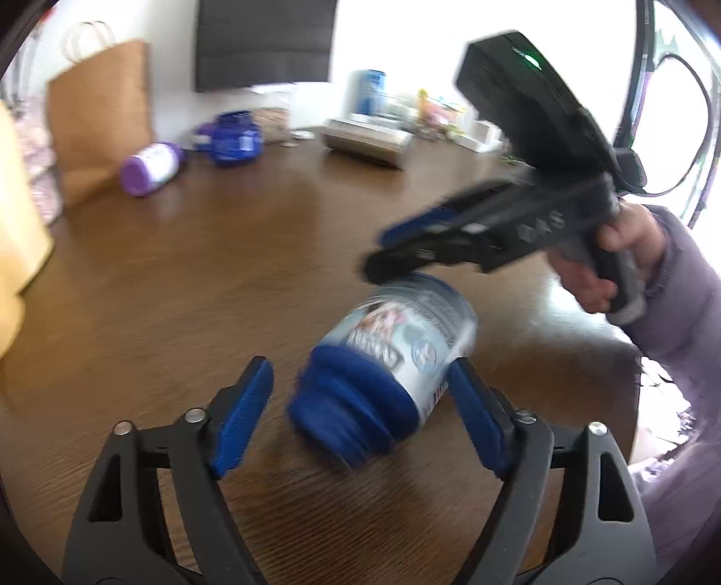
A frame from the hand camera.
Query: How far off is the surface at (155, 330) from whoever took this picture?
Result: 15.9 cm
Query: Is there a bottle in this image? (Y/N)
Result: Y
